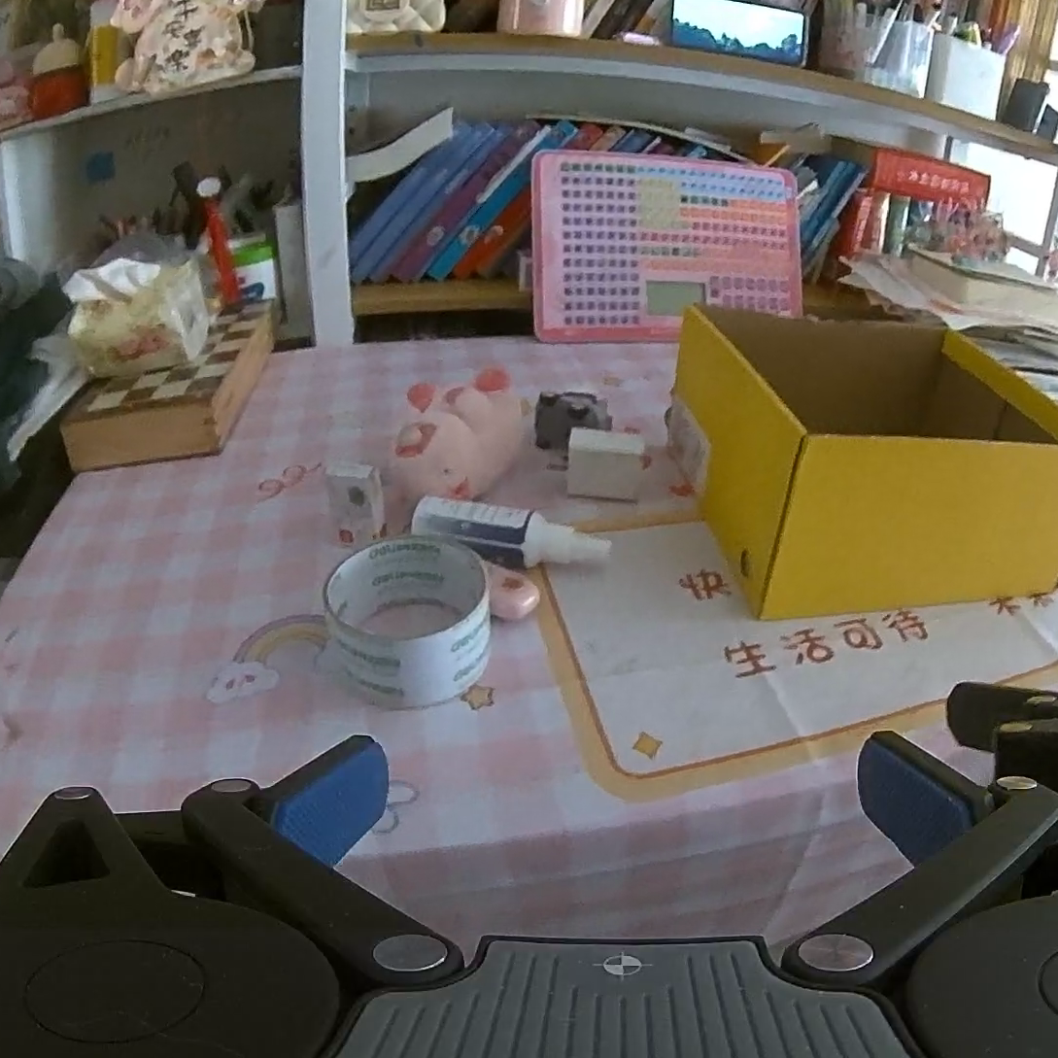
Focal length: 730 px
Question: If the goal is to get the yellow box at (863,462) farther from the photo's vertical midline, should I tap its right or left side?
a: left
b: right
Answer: a

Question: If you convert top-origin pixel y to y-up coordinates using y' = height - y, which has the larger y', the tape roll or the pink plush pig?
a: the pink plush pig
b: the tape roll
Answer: a

